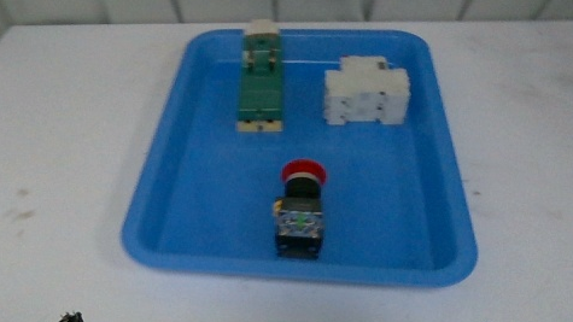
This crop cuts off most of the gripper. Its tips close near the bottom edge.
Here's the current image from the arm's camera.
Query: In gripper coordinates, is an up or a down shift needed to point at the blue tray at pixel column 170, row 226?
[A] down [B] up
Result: A
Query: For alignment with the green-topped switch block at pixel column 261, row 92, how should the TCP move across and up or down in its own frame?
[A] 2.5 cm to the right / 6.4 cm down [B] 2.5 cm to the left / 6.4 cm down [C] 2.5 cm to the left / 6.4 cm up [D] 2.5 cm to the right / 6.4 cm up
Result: A
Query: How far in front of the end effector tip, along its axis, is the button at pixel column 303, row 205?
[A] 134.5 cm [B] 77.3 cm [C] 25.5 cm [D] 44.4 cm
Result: C
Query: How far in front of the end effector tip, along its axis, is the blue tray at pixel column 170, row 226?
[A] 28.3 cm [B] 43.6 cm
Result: A
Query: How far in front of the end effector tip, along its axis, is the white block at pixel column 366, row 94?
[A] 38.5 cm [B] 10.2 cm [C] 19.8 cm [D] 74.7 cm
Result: A
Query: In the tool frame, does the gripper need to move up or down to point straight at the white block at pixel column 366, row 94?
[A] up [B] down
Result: B
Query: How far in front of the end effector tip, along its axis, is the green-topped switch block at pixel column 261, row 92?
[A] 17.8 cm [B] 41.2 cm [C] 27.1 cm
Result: B
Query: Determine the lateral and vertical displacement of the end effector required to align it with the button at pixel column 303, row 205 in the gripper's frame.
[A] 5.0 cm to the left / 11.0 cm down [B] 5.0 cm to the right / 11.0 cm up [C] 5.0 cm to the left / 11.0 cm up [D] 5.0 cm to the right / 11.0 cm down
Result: D
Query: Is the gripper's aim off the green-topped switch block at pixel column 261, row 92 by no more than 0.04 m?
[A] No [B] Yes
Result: A
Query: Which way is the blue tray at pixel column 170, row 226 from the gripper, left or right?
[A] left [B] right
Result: A
